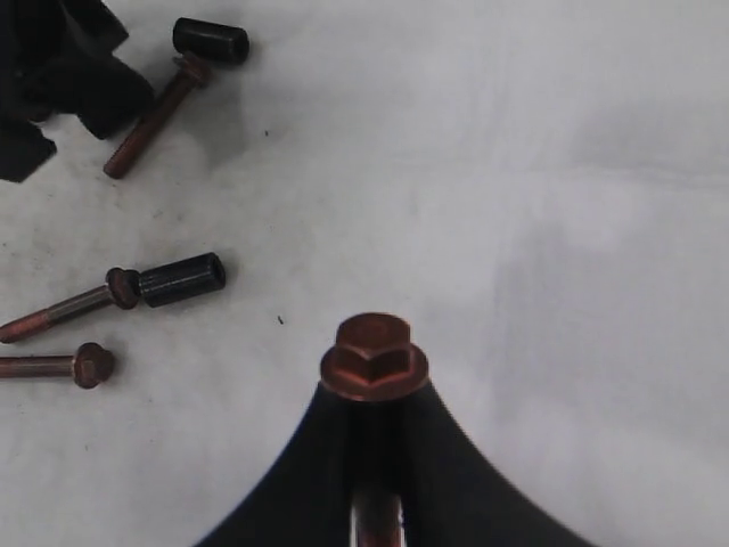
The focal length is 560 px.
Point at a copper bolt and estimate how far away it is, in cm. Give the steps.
Position in the image: (374, 356)
Endpoints: (374, 312), (374, 402)
Apparent size = 402 − 312 = 90 px
Actual size ≈ 1.6 cm
Distance = focal length × actual size ÷ apparent size = 560 × 1.6 ÷ 90 = 10.0 cm
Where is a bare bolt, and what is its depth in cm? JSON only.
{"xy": [58, 366], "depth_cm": 25.0}
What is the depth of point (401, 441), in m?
0.09
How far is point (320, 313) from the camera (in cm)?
25.3
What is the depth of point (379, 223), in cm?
25.8
